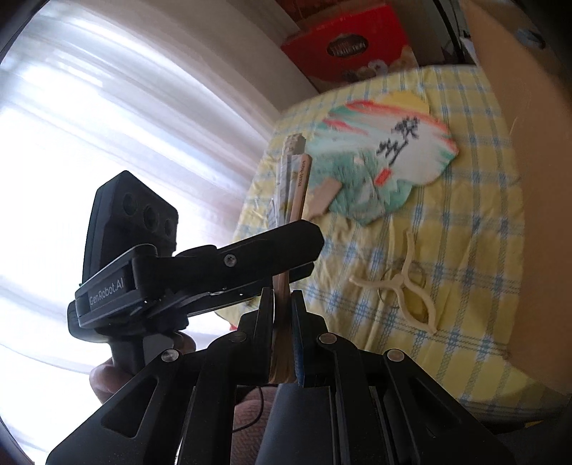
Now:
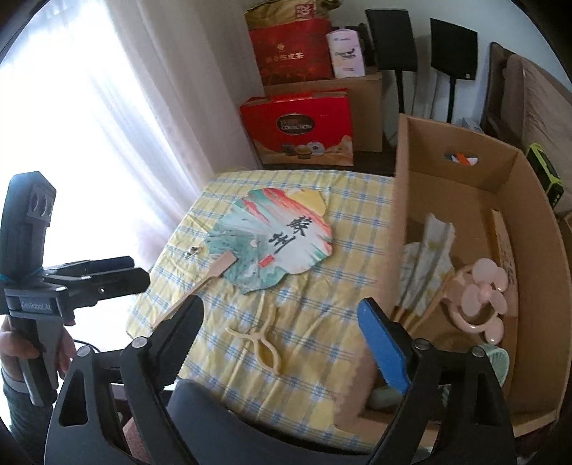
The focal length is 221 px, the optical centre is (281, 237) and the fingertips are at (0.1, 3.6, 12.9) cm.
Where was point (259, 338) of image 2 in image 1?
[402, 282]
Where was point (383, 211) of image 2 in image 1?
[490, 100]
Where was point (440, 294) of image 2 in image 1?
out of view
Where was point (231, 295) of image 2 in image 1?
[346, 232]
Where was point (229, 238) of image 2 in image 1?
[324, 164]
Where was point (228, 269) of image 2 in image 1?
[335, 200]
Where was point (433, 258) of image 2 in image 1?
out of view
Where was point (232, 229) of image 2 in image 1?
[324, 153]
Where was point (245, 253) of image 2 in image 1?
[350, 174]
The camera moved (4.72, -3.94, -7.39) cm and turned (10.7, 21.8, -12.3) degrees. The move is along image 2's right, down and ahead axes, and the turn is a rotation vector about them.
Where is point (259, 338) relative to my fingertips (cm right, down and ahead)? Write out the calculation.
Match in image 1: (402, 282)
Lens distortion: too large to triangulate
Depth by eye: about 24.3 cm
Right of the camera: about -2.6 cm
Down from the camera: about 12.1 cm
Offset = (right, down, depth) - fingertips = (-2.6, 12.1, 24.3) - (0.1, 3.6, 12.9) = (-2.7, 8.5, 11.4) cm
Between the fingers? no
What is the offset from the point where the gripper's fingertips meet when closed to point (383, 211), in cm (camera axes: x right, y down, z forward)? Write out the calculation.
Match in image 1: (490, 100)
Lens distortion: too large to triangulate
Depth by eye: about 31.5 cm
Right of the camera: about 15.9 cm
Down from the camera: about -3.9 cm
Offset = (right, down, depth) - fingertips = (15.9, -3.9, 31.5) - (0.1, 3.6, 12.9) = (15.8, -7.5, 18.6) cm
Between the fingers? no
